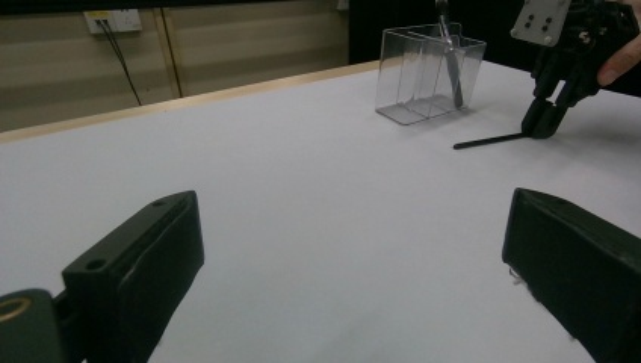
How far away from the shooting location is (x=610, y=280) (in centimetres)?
6.4

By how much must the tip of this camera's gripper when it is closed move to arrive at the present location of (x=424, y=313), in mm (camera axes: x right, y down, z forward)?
(51, 70, 79)

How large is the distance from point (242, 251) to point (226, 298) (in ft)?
0.13

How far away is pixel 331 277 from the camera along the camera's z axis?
0.698 ft

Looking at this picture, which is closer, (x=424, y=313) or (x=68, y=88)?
(x=424, y=313)

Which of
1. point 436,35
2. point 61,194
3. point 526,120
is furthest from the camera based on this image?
point 436,35

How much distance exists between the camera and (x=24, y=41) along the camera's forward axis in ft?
3.52

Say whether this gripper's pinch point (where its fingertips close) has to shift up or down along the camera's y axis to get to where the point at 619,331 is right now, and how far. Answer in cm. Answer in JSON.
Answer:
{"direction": "down", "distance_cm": 2.1}

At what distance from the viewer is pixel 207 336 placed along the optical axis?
178 millimetres

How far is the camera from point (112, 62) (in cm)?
124.6

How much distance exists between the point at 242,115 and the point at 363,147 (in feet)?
0.54

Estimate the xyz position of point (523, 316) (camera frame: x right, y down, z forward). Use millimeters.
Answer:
(119, 79, 191)

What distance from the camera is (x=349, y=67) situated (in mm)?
672

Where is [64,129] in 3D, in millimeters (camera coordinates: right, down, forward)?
(-334, -69, 423)

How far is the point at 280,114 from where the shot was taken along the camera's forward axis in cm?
42.4

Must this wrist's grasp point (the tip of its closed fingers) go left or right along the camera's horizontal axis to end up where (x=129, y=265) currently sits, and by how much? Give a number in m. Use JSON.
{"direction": "left", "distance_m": 0.045}

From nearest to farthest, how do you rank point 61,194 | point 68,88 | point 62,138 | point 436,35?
1. point 61,194
2. point 62,138
3. point 436,35
4. point 68,88

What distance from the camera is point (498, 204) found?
0.28m

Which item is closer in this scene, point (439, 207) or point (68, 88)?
point (439, 207)

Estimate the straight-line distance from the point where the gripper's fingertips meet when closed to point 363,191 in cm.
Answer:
18.0

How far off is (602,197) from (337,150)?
245 mm

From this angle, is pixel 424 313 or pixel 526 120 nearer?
pixel 424 313

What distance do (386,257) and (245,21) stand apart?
153.1cm

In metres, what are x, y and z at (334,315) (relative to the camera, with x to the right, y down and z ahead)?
(0.008, 0.077, 0.190)

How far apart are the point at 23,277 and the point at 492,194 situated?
35.5cm

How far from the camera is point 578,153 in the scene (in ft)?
1.16

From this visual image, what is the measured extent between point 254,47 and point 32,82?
864mm
